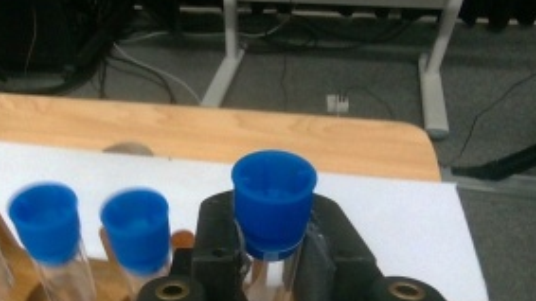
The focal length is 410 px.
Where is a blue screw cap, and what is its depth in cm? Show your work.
Pixel: (42, 211)
Endpoints: (44, 184), (44, 264)
Apparent size = 264 - 184 = 80 px
Real size ≈ 2.1 cm
Distance from the camera = focal length · real size / apparent size = 410 · 2.1 / 80 = 10.8 cm
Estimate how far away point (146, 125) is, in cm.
37.6
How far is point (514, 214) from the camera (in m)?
1.108
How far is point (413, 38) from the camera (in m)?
1.767
